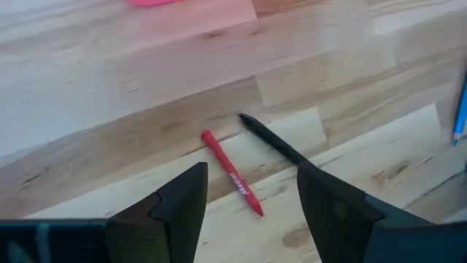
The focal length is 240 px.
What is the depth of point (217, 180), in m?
0.20
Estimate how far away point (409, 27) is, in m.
0.24
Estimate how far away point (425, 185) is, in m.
0.26
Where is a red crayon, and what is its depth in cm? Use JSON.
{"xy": [208, 138], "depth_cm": 19.0}
